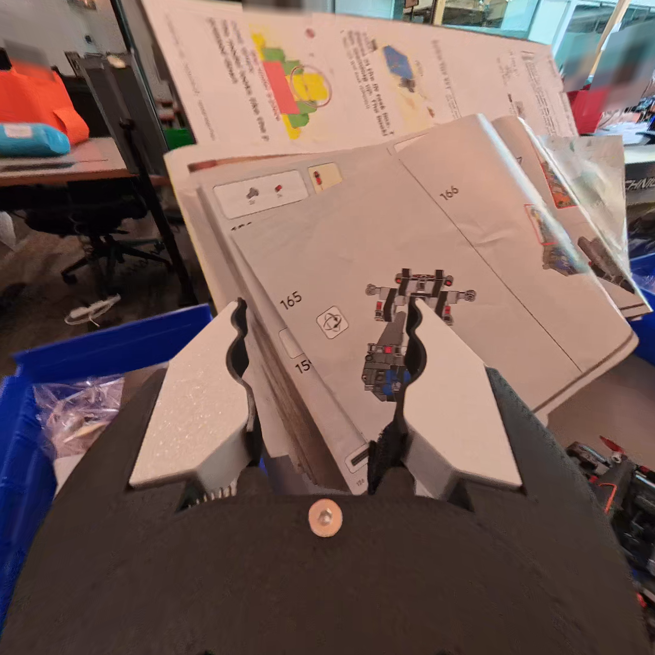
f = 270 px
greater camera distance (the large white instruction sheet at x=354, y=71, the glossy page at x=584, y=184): The glossy page
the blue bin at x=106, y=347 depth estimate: 348 millimetres
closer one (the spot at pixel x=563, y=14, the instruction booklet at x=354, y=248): The instruction booklet at x=354, y=248
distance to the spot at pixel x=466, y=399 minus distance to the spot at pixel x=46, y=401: -226 millimetres
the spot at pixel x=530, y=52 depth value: 306 millimetres
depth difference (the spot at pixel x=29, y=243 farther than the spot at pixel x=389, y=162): 2107 millimetres
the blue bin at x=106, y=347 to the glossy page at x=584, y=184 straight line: 612 millimetres
